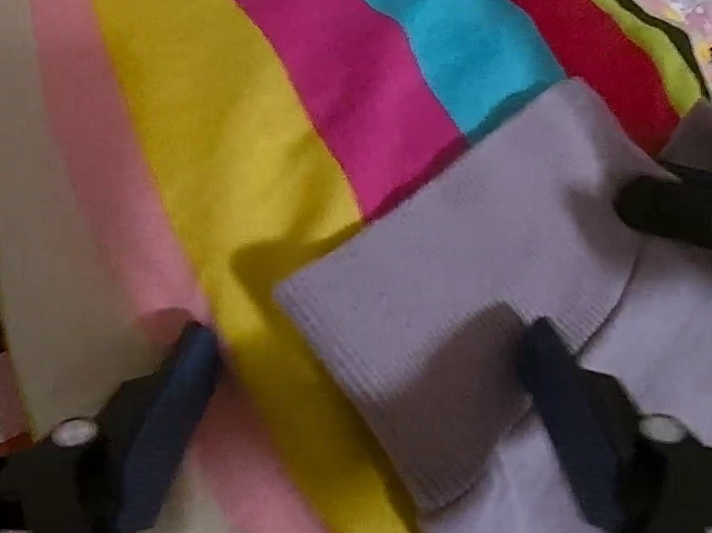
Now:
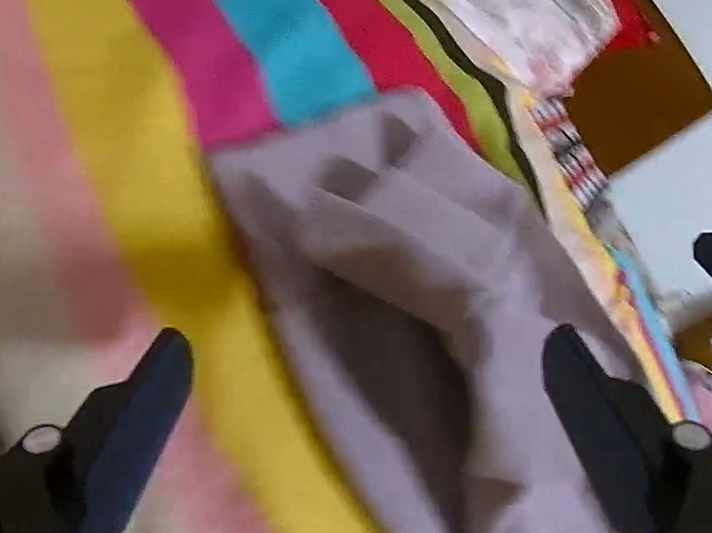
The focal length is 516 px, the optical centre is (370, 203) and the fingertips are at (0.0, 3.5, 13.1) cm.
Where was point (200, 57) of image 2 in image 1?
[317, 28]
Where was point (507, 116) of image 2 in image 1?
[697, 68]
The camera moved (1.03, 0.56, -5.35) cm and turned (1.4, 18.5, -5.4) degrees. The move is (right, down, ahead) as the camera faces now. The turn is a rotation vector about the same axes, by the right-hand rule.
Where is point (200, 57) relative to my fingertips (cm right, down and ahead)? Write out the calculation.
In image 1: (317, 28)
Lens distortion: too large to triangulate
Depth by eye ~ 19.7 cm
Right of the camera ~ -7.0 cm
Down from the camera ~ -6.0 cm
From the fingertips = (right, down, depth) - fingertips = (-7.0, -6.0, 19.7) - (0.0, 3.5, 13.1) = (-7.0, -9.5, 6.6) cm
Between the fingers? no
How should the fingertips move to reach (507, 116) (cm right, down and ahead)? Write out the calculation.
In image 1: (697, 68)
Lens distortion: too large to triangulate
Depth by eye ~ 35.7 cm
Right of the camera ~ 9.8 cm
Down from the camera ~ -6.2 cm
From the fingertips = (right, down, depth) - fingertips = (9.8, -6.2, 35.7) - (0.0, 3.5, 13.1) = (9.8, -9.7, 22.6) cm
Between the fingers? no
